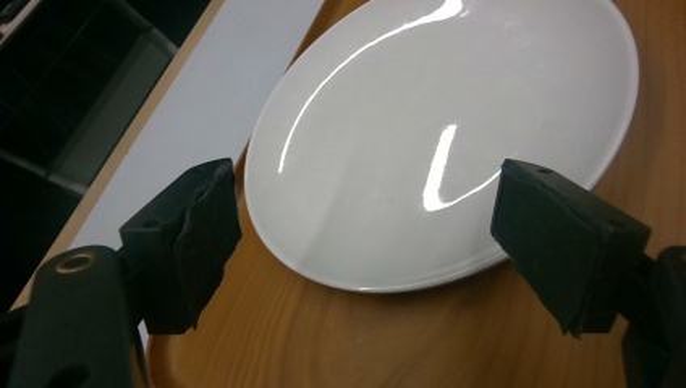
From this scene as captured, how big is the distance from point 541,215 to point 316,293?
4.66 inches

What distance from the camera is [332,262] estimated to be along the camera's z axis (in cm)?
16.1

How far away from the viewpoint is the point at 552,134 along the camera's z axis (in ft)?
0.483

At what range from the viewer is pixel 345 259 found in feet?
0.528

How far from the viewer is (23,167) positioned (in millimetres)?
1258

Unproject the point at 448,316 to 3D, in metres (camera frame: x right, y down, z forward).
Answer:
(0.043, 0.049, 0.139)

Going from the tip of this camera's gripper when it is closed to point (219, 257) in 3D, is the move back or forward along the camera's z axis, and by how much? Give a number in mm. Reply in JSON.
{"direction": "back", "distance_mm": 23}

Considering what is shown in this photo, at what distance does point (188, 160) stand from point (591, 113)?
11.26 inches

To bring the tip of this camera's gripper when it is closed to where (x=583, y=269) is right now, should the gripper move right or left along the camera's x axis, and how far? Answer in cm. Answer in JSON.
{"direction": "right", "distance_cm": 3.9}

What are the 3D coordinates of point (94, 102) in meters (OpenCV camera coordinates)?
(-1.058, -0.389, 1.489)

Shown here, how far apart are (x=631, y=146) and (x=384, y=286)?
111 millimetres

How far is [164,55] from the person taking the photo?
5.375 ft

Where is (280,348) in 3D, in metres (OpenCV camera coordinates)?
(-0.030, 0.076, 0.170)

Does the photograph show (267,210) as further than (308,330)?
Yes

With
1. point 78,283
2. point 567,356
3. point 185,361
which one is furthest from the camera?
point 185,361

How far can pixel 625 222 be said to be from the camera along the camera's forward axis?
69 mm

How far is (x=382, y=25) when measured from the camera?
234 mm

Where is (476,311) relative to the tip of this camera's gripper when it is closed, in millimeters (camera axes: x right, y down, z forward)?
(41, 39, 22)

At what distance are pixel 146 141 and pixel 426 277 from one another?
0.351 m

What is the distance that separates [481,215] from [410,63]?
11.6 centimetres

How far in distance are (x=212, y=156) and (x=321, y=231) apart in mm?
153

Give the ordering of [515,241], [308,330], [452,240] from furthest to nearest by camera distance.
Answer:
[308,330] → [452,240] → [515,241]

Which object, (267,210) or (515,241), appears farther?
(267,210)

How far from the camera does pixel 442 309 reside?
141 millimetres

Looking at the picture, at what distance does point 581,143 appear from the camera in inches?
5.31

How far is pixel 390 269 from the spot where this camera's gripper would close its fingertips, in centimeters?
4.3

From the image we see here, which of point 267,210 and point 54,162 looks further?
point 54,162
